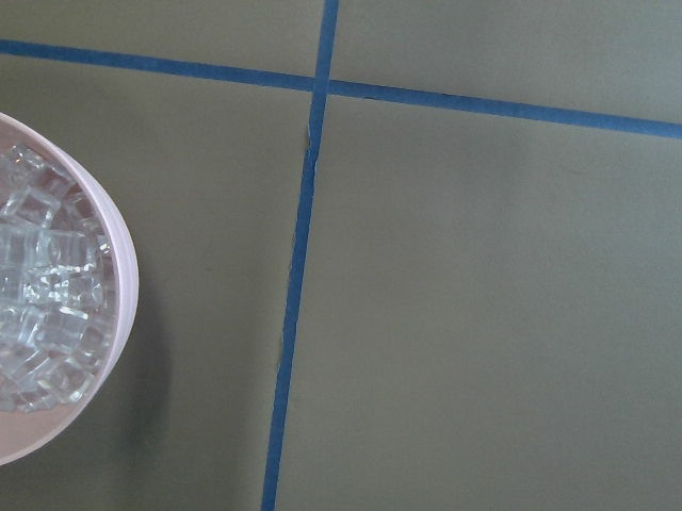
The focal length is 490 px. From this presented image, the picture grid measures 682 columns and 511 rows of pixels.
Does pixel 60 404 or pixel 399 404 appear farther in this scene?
pixel 399 404

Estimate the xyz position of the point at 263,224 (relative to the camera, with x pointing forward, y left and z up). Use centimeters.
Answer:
(35.1, 5.6, 2.1)

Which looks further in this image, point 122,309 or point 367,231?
point 367,231

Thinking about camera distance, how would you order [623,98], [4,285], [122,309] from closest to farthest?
[122,309] → [4,285] → [623,98]

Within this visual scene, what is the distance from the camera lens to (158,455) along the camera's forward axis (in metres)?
0.360

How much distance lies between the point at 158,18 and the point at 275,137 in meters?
0.116

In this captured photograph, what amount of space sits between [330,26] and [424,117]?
0.091 meters

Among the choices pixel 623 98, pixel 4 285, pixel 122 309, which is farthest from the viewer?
pixel 623 98

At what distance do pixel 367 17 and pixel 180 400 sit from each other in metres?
0.304

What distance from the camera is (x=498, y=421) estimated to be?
14.15 inches

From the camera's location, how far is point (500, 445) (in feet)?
1.182

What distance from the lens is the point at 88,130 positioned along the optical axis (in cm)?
34.7

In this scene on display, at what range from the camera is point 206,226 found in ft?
1.152

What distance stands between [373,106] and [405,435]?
0.238m

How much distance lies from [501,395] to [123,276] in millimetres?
268

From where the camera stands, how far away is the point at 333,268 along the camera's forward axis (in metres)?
0.353

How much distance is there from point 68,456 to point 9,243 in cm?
16.9

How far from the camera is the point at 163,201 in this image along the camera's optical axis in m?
0.350

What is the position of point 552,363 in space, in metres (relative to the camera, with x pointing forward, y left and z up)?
(0.357, -0.152, -0.080)

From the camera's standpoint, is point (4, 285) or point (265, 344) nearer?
point (4, 285)

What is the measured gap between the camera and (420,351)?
1.170 ft

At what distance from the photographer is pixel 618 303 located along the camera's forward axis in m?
0.355

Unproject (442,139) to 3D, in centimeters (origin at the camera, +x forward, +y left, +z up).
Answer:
(34.8, -7.1, 8.1)
